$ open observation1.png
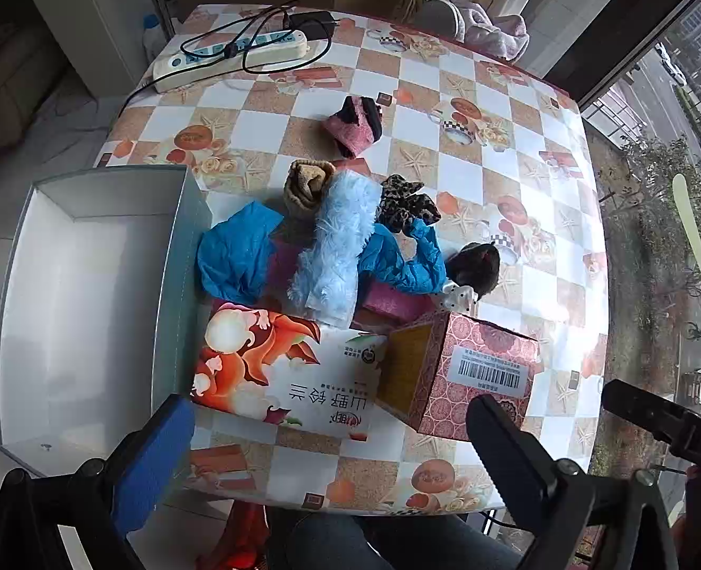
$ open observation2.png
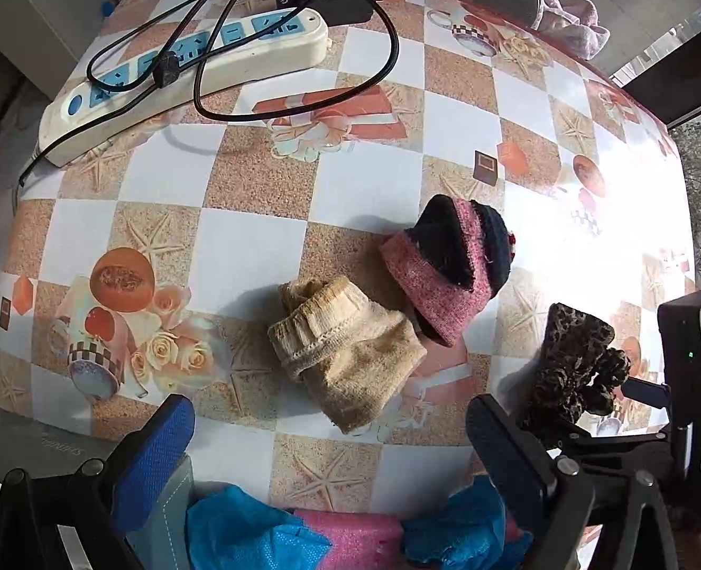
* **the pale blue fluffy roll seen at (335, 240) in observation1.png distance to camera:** 28.7 cm
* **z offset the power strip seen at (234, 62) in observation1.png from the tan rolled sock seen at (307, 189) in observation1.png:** 6.9 cm
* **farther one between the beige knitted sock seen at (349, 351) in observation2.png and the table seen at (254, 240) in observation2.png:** The table
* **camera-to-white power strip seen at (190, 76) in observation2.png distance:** 16.2 cm
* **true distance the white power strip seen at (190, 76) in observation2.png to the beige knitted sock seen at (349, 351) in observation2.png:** 19.7 cm
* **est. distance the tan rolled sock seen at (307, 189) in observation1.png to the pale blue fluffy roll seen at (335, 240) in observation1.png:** 6.7 cm
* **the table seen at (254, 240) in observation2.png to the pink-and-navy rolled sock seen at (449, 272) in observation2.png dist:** 11.2 cm
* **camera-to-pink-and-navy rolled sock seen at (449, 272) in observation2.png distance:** 15.8 cm
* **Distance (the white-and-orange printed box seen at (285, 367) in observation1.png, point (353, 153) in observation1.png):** 26.1 cm
